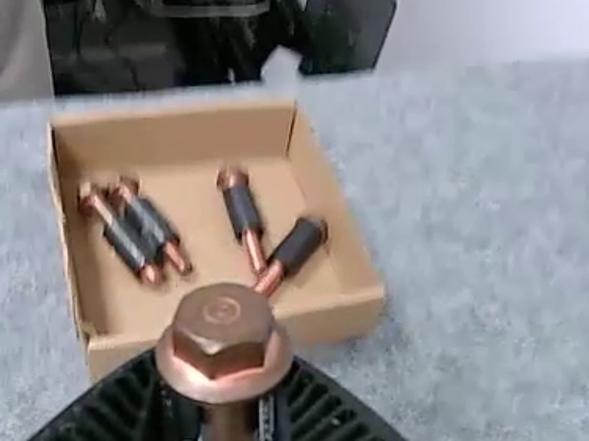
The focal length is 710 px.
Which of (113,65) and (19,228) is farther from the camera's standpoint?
(113,65)

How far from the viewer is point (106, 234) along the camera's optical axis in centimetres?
38.1

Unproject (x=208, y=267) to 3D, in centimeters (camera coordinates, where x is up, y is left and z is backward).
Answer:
(-2.6, 4.8, -39.3)

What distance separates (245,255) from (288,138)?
0.084 metres

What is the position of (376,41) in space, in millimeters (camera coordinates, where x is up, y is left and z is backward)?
(284, -129, -1155)

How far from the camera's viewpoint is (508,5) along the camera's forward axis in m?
0.866

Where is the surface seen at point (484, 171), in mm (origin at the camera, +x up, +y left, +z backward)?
(32, -124, -480)

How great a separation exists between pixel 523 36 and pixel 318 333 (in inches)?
24.21

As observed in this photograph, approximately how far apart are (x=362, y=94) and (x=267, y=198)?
0.130m

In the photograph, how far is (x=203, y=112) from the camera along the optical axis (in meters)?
0.410

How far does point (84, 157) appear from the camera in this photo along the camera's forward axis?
41.0cm

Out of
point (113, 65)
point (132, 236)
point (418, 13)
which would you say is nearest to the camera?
point (132, 236)

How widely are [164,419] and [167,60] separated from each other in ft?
4.743

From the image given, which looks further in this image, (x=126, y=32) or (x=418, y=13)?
(x=126, y=32)

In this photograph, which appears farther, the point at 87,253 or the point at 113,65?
the point at 113,65

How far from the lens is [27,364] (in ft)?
1.146

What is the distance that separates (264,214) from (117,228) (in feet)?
0.293

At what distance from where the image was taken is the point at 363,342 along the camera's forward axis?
38.8cm

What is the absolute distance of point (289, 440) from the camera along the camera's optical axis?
104 mm

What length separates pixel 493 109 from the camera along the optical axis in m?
0.521

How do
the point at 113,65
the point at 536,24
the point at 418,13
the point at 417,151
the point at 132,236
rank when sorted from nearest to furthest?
the point at 132,236, the point at 417,151, the point at 536,24, the point at 418,13, the point at 113,65

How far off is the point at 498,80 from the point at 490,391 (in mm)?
253

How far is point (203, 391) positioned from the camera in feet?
0.372
